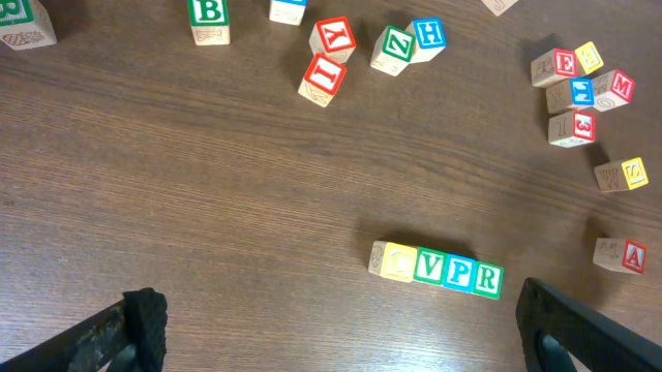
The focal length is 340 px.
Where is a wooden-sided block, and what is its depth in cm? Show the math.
Location: (619, 254)
Edges: (618, 271), (621, 240)
Size in pixels = √((621 − 618)² + (271 − 240)²) = 31 px
Real size ≈ 3.3 cm
Distance = focal length × real size / size in pixels = 340 × 3.3 / 31 = 36.2 cm
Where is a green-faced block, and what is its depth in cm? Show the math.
Location: (430, 259)
Edges: (426, 283), (433, 250)
Size in pixels = √((433 − 426)² + (283 − 250)²) = 34 px
Real size ≈ 3.0 cm
Distance = focal length × real size / size in pixels = 340 × 3.0 / 34 = 30.0 cm
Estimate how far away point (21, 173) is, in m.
0.253
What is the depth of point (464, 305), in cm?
33.3
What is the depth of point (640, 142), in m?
0.418
